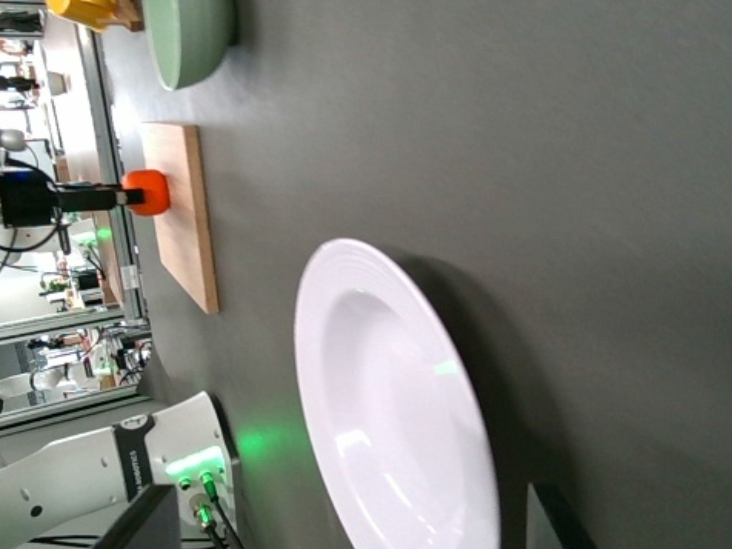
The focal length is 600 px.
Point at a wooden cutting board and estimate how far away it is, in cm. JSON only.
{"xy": [169, 145], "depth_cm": 78.0}
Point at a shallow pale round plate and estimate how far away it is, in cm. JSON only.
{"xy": [388, 399], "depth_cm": 37.0}
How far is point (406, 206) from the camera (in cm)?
32.5
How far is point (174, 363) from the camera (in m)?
1.201
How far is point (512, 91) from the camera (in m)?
0.240
